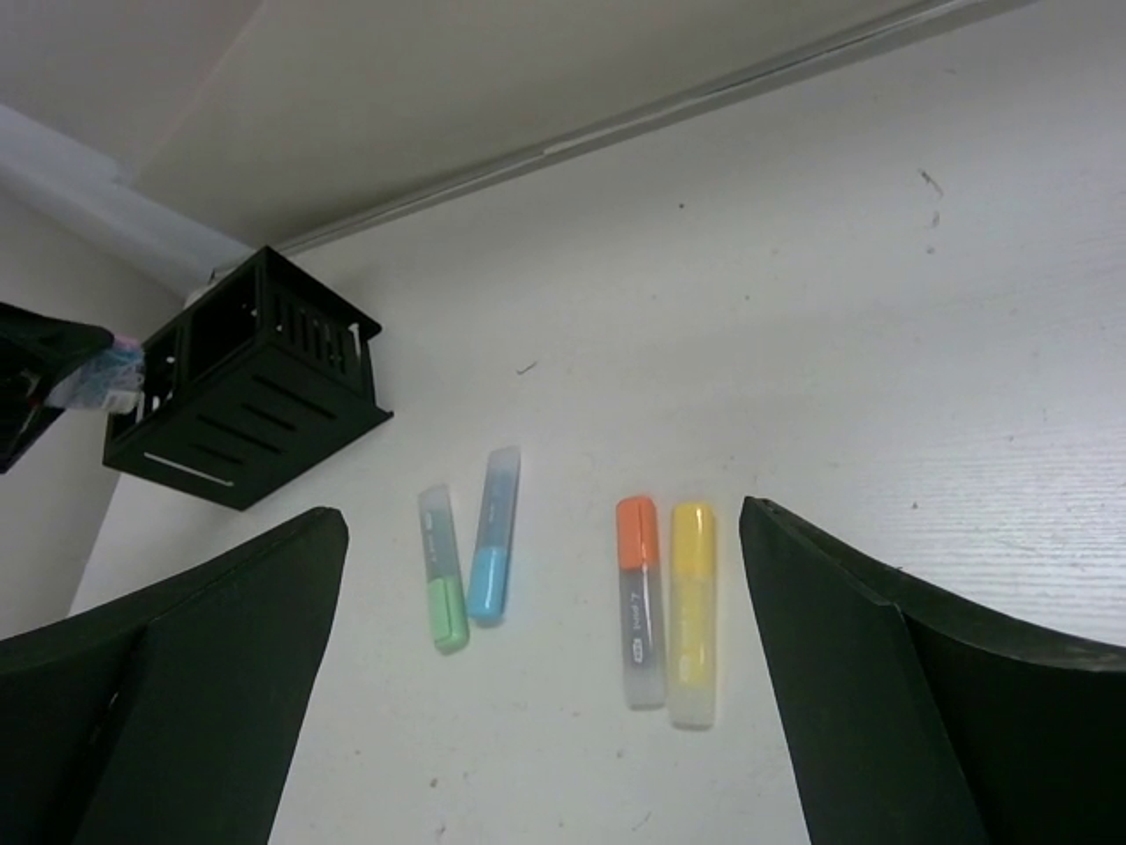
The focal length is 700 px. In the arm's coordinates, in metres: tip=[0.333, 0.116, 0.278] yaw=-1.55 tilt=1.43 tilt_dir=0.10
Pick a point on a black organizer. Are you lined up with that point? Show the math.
Black organizer: pixel (259, 386)
Spot straight below the gripper: (820, 694)
Offset right in the picture: about -0.335 m
Offset up in the picture: about 0.230 m
Picture right, in the arm's axes = (cos(yaw), sin(yaw)) = (cos(-1.55), sin(-1.55)) = (0.021, -1.000)
Picture up, in the arm's axes = (-sin(yaw), cos(yaw)) = (1.000, 0.021)
Move = offset right * picture right + offset up * picture up = -0.335 * (0.021, -1.000) + 0.230 * (1.000, 0.021) = (0.223, 0.340) m
Goal = tip + move = (0.333, 0.116) + (0.223, 0.340) = (0.556, 0.456) m
Length of the move = sqrt(0.223^2 + 0.340^2) = 0.407 m
Lined up (within 0.02 m)? 0.407 >= 0.02, so no
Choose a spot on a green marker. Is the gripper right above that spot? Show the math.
Green marker: pixel (440, 544)
Spot straight below the gripper: (820, 694)
Offset right in the picture: about -0.235 m
Offset up in the picture: about 0.119 m
Picture right, in the arm's axes = (cos(yaw), sin(yaw)) = (cos(-1.55), sin(-1.55)) = (0.021, -1.000)
Picture up, in the arm's axes = (-sin(yaw), cos(yaw)) = (1.000, 0.021)
Move = offset right * picture right + offset up * picture up = -0.235 * (0.021, -1.000) + 0.119 * (1.000, 0.021) = (0.114, 0.237) m
Goal = tip + move = (0.333, 0.116) + (0.114, 0.237) = (0.447, 0.353) m
Length of the move = sqrt(0.114^2 + 0.237^2) = 0.263 m
Lined up (within 0.02 m)? 0.263 >= 0.02, so no
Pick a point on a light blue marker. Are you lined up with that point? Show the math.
Light blue marker: pixel (498, 500)
Spot straight below the gripper: (820, 694)
Offset right in the picture: about -0.185 m
Offset up in the picture: about 0.141 m
Picture right, in the arm's axes = (cos(yaw), sin(yaw)) = (cos(-1.55), sin(-1.55)) = (0.021, -1.000)
Picture up, in the arm's axes = (-sin(yaw), cos(yaw)) = (1.000, 0.021)
Move = offset right * picture right + offset up * picture up = -0.185 * (0.021, -1.000) + 0.141 * (1.000, 0.021) = (0.137, 0.188) m
Goal = tip + move = (0.333, 0.116) + (0.137, 0.188) = (0.470, 0.304) m
Length of the move = sqrt(0.137^2 + 0.188^2) = 0.233 m
Lined up (within 0.02 m)? 0.233 >= 0.02, so no
